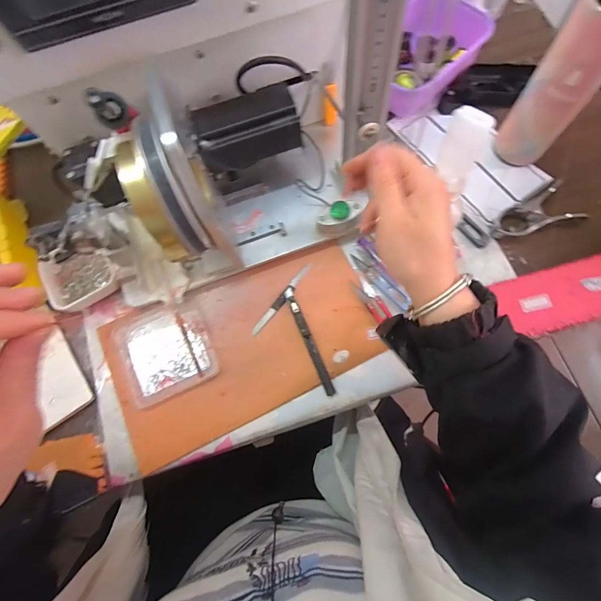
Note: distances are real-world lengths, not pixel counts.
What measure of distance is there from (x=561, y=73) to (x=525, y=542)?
0.430 metres

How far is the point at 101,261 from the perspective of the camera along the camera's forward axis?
0.454 metres

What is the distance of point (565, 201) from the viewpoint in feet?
1.435

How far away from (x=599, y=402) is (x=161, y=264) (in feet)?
6.008

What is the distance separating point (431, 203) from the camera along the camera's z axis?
251 mm

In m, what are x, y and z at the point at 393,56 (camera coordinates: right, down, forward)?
(0.078, -0.204, 0.287)

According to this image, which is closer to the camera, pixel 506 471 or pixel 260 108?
pixel 506 471

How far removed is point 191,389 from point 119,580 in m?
0.177

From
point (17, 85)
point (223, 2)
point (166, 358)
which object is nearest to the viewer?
point (223, 2)

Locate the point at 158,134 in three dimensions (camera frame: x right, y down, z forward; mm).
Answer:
(-107, -125, 265)

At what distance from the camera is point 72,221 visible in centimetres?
31.8

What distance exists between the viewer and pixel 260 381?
409mm

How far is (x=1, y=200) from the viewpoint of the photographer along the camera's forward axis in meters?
0.452

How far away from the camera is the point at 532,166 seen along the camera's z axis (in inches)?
18.07

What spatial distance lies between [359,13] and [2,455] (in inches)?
13.74

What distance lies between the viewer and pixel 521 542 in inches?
9.04

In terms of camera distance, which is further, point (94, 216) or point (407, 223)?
point (94, 216)

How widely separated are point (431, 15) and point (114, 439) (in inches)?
27.74

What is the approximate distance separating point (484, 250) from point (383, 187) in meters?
0.245

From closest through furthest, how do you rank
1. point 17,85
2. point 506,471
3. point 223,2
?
point 506,471, point 223,2, point 17,85

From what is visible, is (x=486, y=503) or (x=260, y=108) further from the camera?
(x=260, y=108)

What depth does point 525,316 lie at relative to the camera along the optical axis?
39.1 centimetres

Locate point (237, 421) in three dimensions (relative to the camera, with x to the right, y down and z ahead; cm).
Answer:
(-7.2, 13.9, 39.8)
